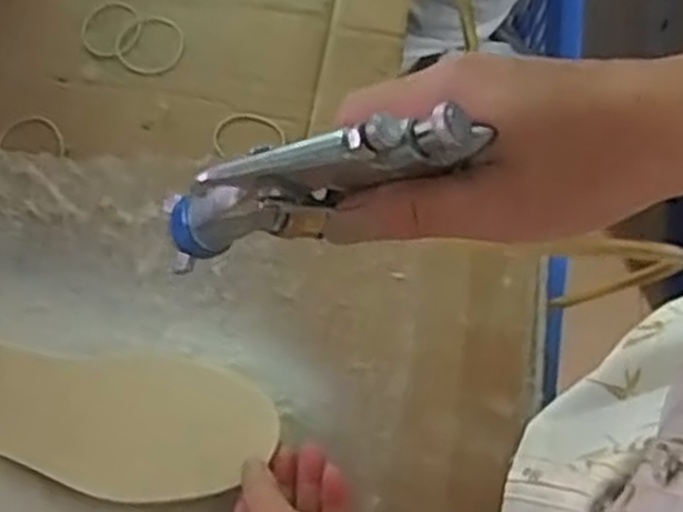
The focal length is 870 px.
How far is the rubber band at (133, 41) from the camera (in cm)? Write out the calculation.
Edge pixels: (113, 45), (185, 45)
Real size ≈ 5.5 cm
Size in pixels = 185 − 113 = 72 px
Depth = focal length × real size ÷ size in pixels = 870 × 5.5 ÷ 72 = 66.5 cm
